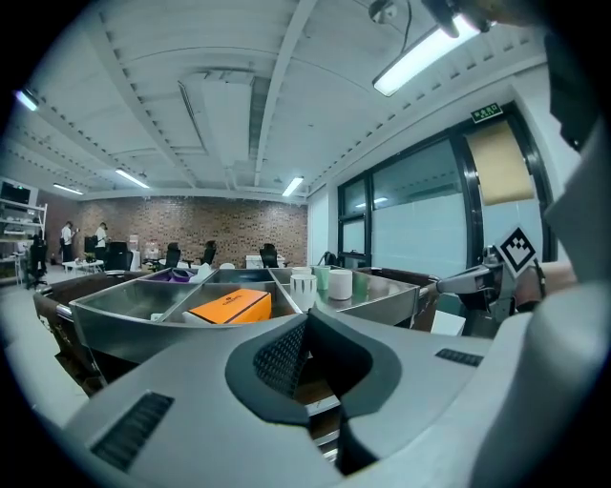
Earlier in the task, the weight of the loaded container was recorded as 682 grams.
Farther one, the white mug at x=341, y=283 or the orange box at x=229, y=306?
Answer: the white mug
Give me the depth of the spot at pixel x=318, y=242.
Answer: approx. 3.88 m
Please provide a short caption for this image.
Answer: A gripper's view of a compartmented metal container in a spacious indoor workspace.
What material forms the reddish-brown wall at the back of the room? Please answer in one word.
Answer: Brick
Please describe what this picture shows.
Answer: A wide-angle view from a gripper shows a divided metal container holding an orange box and several cups, in a large room with a brick wall, tall windows and people in the background.
Could you estimate how far the spot at x=323, y=277 is from the camera?
Answer: approx. 0.59 m
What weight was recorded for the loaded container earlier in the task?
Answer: The recorded weight was 682 grams.
